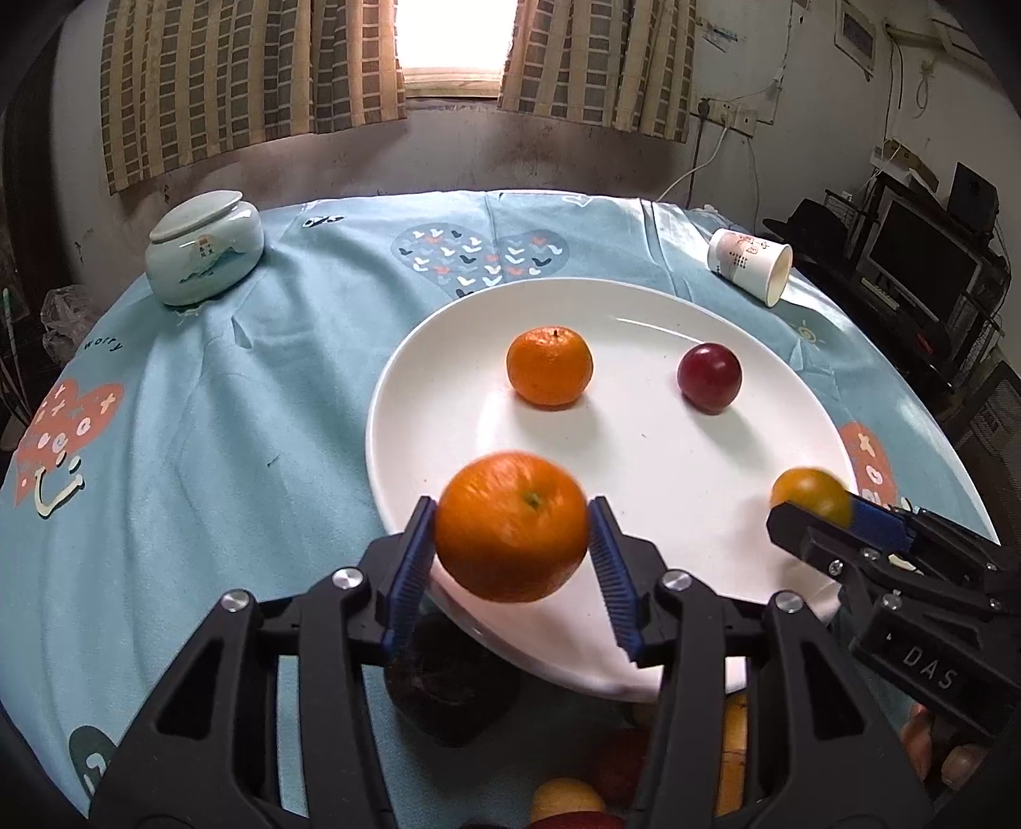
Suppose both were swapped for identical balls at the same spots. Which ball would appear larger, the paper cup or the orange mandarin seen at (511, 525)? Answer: the orange mandarin
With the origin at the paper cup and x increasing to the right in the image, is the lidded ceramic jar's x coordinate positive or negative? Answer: negative
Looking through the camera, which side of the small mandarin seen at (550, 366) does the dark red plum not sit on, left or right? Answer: left
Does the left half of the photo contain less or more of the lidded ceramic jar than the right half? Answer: more
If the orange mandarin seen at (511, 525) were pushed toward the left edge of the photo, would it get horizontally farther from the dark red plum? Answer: yes
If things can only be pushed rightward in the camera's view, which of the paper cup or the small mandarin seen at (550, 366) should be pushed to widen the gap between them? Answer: the paper cup
